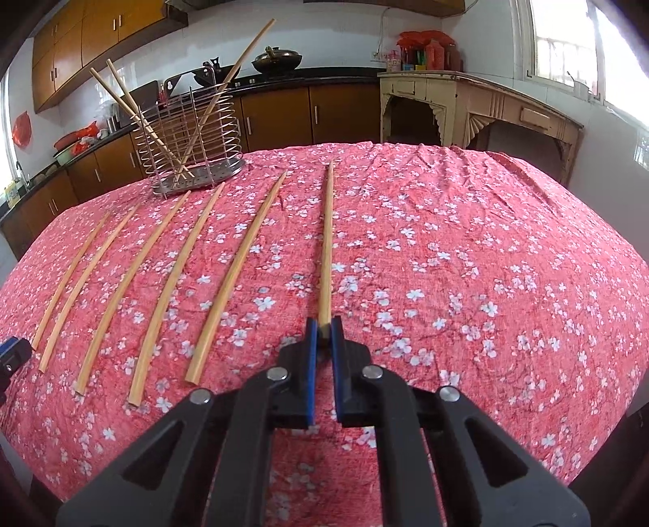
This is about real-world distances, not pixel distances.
**Question:** Please determine how far apart the spot at column 288, row 155 and the spot at column 451, row 76 are.
**Answer:** Roughly 22.2 in

**Question:** which of the spot at column 288, row 155 and the spot at column 495, row 254 does the camera see from farther away
**Answer:** The spot at column 288, row 155

**Question:** Work out which of the spot at column 285, row 332 and the spot at column 451, row 76 is closer to the camera.
**Answer:** The spot at column 285, row 332

